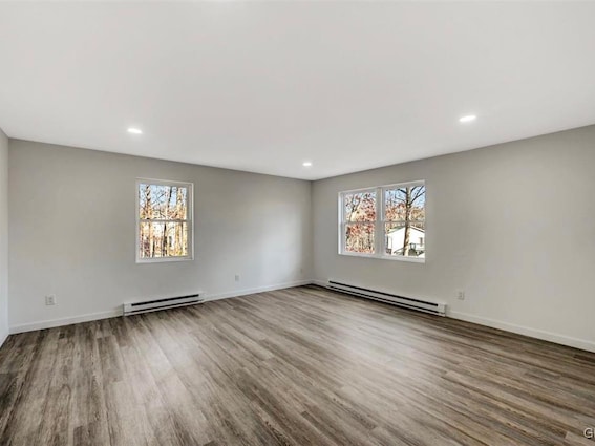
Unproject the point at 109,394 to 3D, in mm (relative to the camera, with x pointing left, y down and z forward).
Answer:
(1531, 1391, 2200)

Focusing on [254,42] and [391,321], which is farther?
[391,321]

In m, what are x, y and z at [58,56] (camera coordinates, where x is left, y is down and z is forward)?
(1.57, -1.09, 1.76)

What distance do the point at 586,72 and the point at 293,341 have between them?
3485 millimetres

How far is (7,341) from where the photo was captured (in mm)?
3108

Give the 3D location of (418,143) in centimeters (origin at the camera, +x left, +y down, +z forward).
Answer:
(-159, -106, 378)

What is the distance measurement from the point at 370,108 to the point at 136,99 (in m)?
2.11

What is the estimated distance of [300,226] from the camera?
6.52 meters

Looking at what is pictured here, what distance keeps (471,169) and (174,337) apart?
15.1ft

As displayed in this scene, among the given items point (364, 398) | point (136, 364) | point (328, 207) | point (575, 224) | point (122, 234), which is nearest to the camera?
point (364, 398)

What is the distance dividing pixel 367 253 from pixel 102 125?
15.4 ft

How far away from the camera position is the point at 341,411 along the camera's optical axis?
2.05 meters

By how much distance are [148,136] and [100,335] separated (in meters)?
2.53

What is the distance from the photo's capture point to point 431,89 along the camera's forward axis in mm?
2314

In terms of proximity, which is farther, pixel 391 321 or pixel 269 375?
pixel 391 321

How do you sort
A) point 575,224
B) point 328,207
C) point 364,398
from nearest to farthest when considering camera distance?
point 364,398 → point 575,224 → point 328,207

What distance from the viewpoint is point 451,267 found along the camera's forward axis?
4281mm

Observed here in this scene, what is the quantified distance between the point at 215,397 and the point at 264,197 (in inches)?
162

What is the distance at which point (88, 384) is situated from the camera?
232 cm

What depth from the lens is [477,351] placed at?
313 centimetres

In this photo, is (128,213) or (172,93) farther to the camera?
(128,213)

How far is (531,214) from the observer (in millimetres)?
3603

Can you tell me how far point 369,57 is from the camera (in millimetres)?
1857
